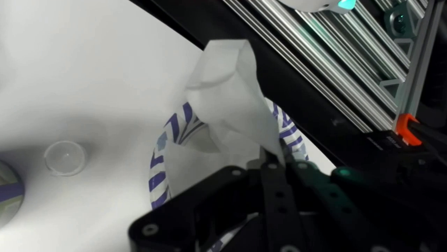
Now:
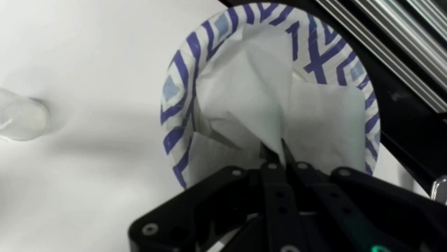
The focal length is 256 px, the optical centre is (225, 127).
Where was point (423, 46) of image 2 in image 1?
[351, 90]
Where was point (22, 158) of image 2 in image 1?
[68, 189]
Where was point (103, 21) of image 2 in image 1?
[124, 76]
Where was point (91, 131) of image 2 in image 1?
[119, 164]
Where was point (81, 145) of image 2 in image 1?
[113, 175]
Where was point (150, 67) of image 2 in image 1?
[161, 111]
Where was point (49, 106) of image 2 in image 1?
[86, 147]
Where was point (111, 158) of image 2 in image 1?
[136, 184]
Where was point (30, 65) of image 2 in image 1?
[69, 115]
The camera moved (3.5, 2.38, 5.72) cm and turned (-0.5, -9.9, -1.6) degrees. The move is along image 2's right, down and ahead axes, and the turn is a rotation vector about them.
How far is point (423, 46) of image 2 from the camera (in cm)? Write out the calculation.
In image 1: (351, 90)
Lens distortion: small
Corrected for the turn = (351, 90) rotated by (0.5, 9.9, 1.6) degrees = (413, 88)
Parallax in y = 88 − 46 = 42 px
Pixels from centre = 88 − 127 = -39 px
Depth = (focal length × move down − pixels from centre × move ahead) / parallax = (256 × 2.38 − (-39) × 5.72) / 42 = (609.28 − (-223.08)) / 42 = 832.36 / 42 = 19.8 cm
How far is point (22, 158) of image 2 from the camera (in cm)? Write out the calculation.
In image 1: (68, 189)
Lens distortion: small
Corrected for the turn = (68, 189) rotated by (0.5, 9.9, 1.6) degrees = (122, 178)
Parallax in x = 122 − 22 = 100 px
Pixels from centre = 122 − 225 = -103 px
Depth = (focal length × move right − pixels from centre × move ahead) / parallax = (256 × 3.5 − (-103) × 5.72) / 100 = (896 − (-589.16)) / 100 = 1485.16 / 100 = 14.9 cm
